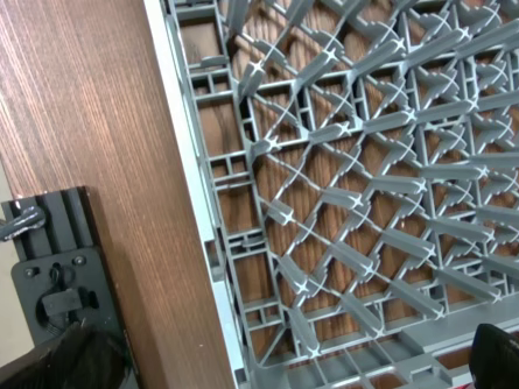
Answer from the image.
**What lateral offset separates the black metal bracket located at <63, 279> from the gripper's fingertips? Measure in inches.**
Should be 7 inches to the left.

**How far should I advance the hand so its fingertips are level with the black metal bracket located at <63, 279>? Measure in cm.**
18 centimetres along the approach axis.

